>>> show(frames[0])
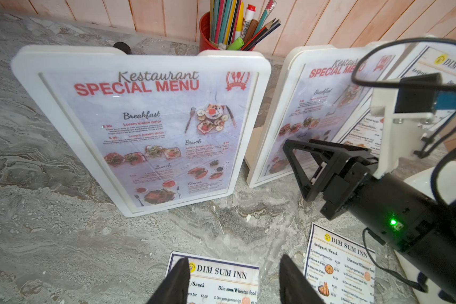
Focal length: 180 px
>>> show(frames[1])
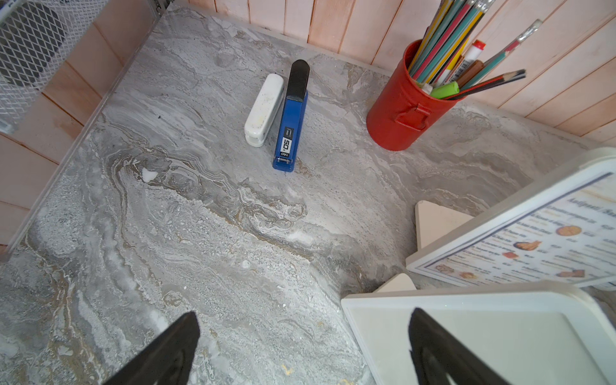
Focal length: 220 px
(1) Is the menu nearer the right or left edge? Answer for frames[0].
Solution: right
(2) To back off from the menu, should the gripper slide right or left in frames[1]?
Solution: left
